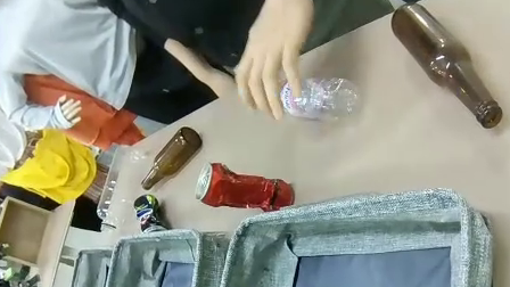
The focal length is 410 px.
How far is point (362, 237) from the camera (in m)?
0.42
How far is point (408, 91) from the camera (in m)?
0.45
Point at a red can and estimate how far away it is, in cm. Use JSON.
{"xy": [220, 188], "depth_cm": 50.7}
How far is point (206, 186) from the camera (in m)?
0.51
